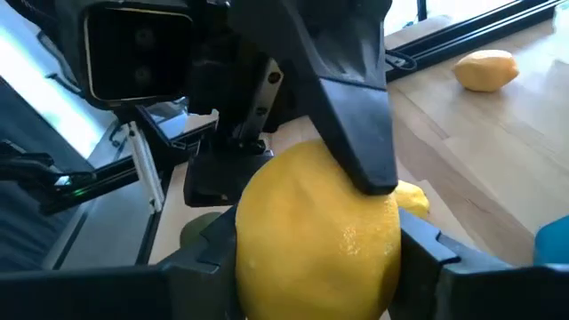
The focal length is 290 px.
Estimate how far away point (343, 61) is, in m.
0.093
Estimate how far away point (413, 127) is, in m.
0.384
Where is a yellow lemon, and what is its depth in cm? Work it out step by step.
Pixel: (318, 232)
Edge pixels: (236, 230), (399, 230)
Size in pixels = 399 - 236 = 163 px
True size ≈ 4.2 cm
Distance from the camera = focal length * true size / size in pixels = 290 * 4.2 / 163 = 7.5 cm
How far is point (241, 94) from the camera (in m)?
0.142
